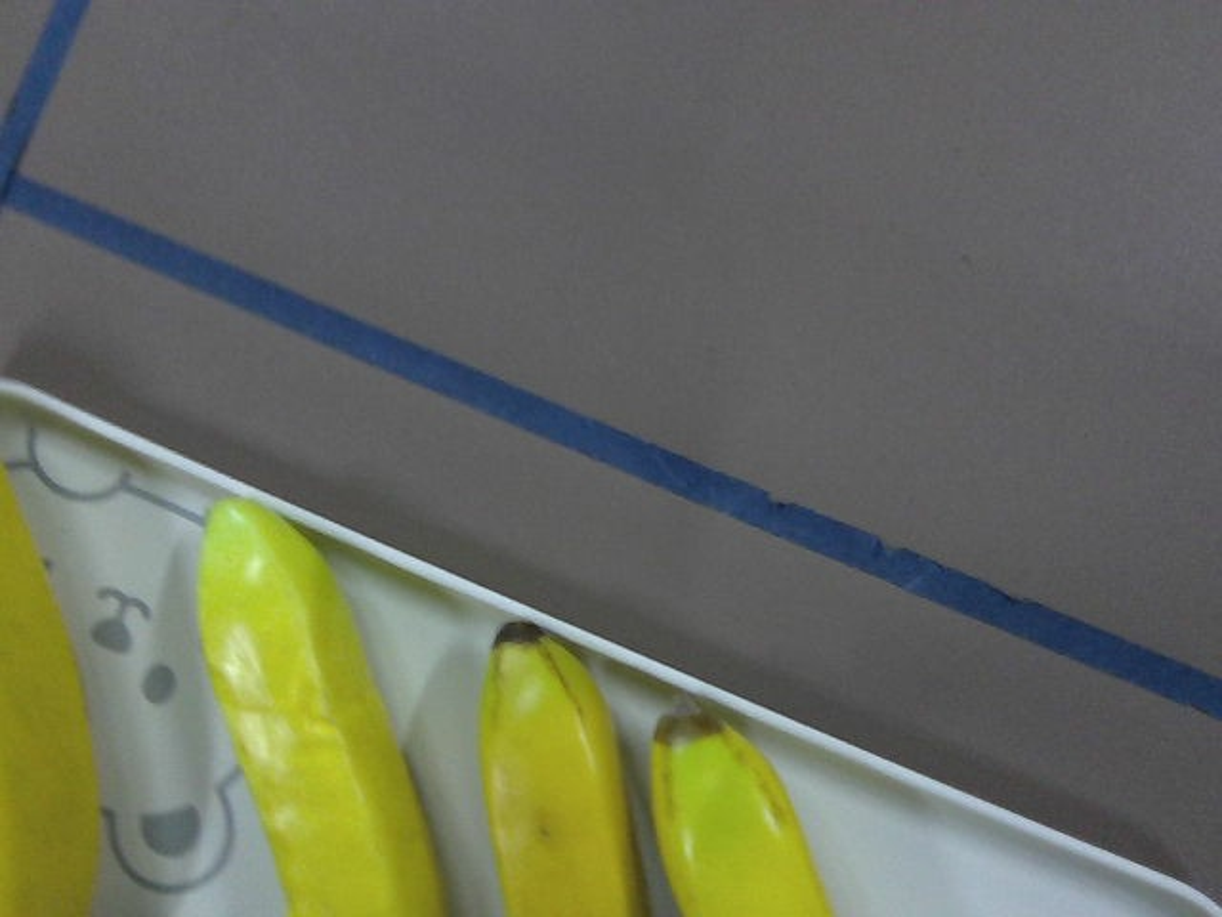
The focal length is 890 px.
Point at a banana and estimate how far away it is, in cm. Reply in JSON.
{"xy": [329, 774], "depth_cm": 20.4}
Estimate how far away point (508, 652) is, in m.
0.207
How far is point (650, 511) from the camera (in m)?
0.238
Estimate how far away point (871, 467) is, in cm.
23.5
